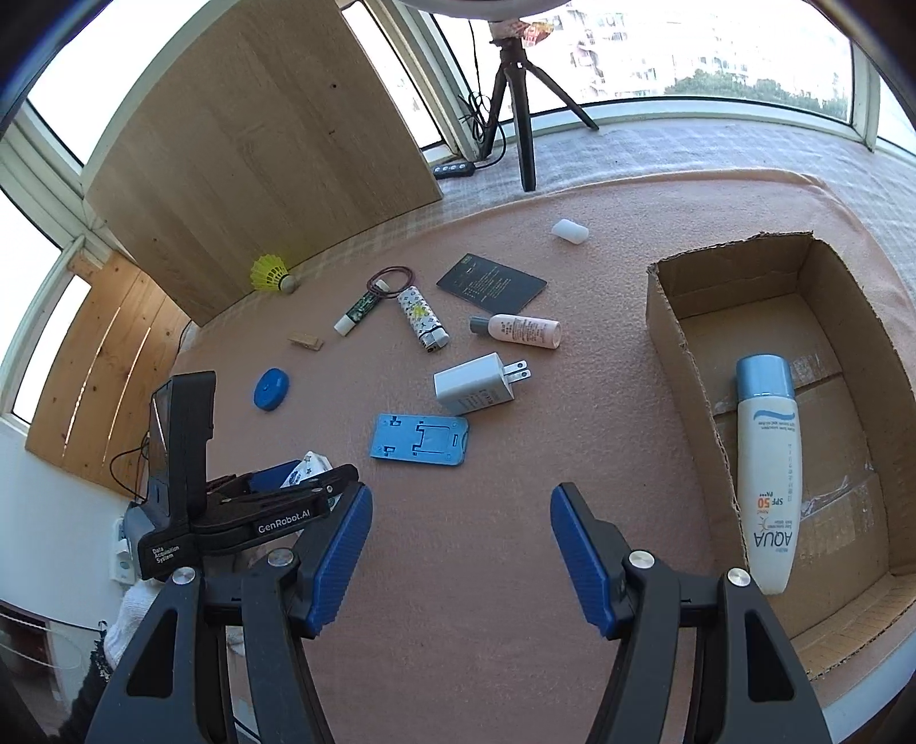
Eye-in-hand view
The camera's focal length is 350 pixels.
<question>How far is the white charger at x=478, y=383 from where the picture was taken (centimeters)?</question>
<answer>Around 23.1 centimetres.</answer>
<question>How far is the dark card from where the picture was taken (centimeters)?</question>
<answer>Around 30.2 centimetres.</answer>
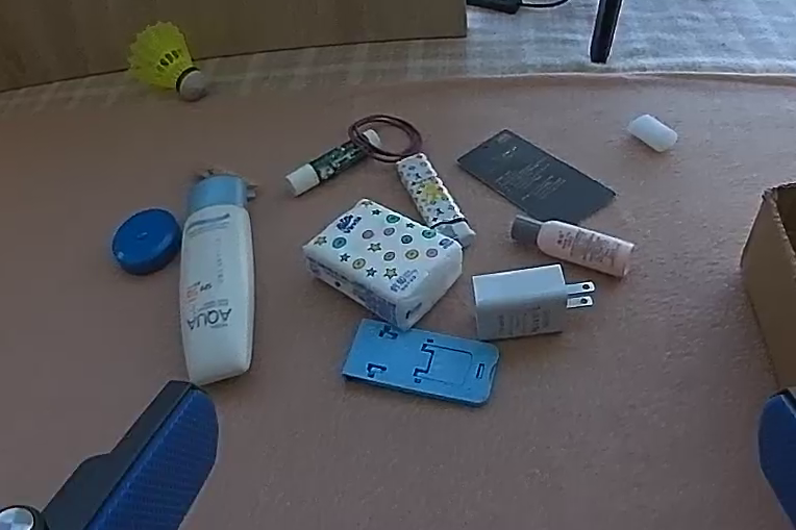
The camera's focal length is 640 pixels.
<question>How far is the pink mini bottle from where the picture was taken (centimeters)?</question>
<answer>Around 36.2 centimetres.</answer>
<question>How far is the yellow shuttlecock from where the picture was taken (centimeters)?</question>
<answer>Around 49.8 centimetres.</answer>
